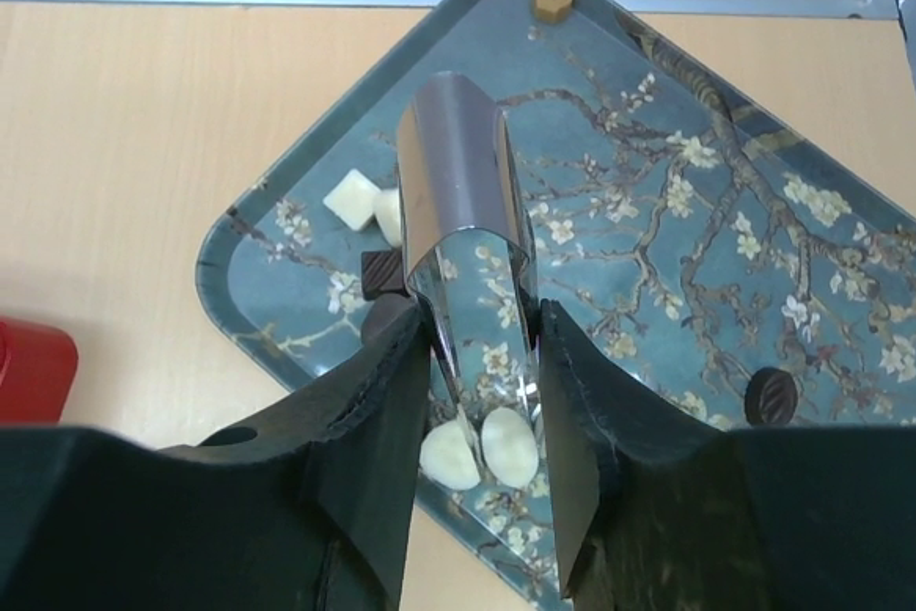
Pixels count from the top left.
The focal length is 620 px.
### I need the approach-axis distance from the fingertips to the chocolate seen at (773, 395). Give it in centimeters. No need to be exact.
about 7 cm

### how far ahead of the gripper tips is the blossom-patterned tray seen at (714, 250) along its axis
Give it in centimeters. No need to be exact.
about 15 cm

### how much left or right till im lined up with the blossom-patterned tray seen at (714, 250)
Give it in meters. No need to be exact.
right 0.13 m

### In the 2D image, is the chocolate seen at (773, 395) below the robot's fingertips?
yes

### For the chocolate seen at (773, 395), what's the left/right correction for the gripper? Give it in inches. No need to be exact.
right 6 in

